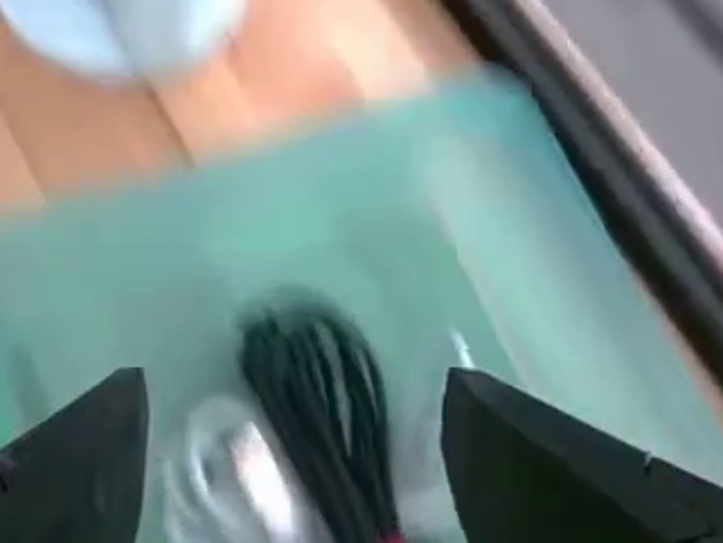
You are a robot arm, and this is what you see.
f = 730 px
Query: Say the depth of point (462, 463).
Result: 100 mm
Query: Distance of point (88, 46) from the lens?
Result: 268 mm
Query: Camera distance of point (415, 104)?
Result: 230 mm
